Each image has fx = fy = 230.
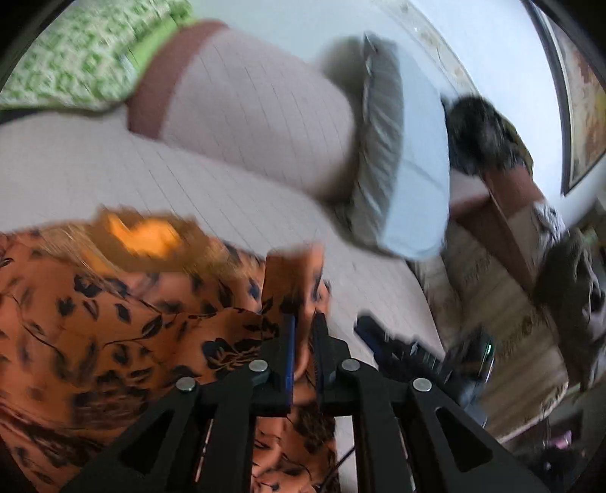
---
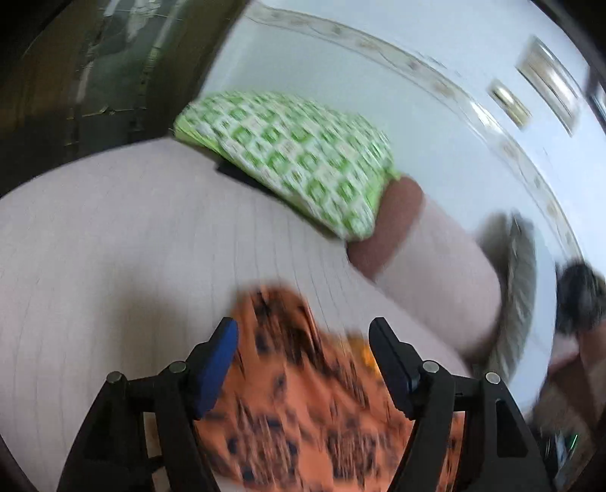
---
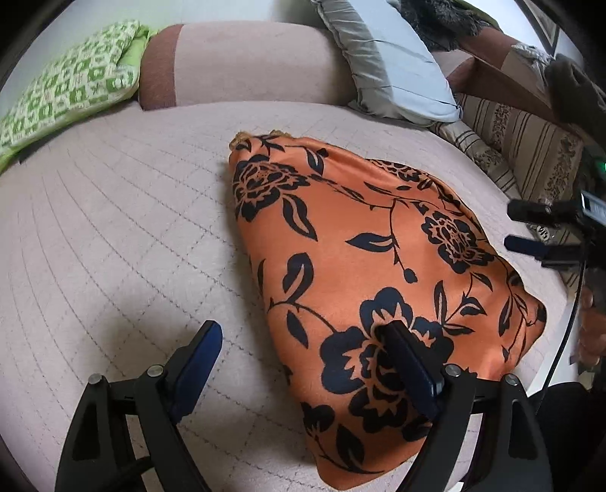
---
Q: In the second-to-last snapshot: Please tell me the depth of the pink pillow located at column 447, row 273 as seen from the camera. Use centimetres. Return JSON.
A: {"answer_cm": 50.6}
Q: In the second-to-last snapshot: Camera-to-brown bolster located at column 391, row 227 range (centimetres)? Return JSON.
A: {"answer_cm": 52.5}
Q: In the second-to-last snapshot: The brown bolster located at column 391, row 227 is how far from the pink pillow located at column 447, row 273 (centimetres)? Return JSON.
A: {"answer_cm": 19.0}
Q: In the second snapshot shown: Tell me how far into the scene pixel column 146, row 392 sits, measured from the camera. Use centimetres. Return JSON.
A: {"answer_cm": 6.1}
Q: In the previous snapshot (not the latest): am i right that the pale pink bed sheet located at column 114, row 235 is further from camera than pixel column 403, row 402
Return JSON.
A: {"answer": true}
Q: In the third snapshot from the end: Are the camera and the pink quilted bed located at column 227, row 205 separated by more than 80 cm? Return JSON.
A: {"answer": false}
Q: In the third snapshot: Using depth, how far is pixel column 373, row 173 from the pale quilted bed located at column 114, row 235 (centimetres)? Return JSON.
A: {"answer_cm": 26.4}
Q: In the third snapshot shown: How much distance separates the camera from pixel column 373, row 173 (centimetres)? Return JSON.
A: {"answer_cm": 21.7}
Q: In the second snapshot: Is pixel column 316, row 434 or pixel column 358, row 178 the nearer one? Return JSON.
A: {"answer": "pixel column 316, row 434"}
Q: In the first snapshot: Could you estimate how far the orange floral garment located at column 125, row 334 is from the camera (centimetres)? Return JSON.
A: {"answer_cm": 15.5}
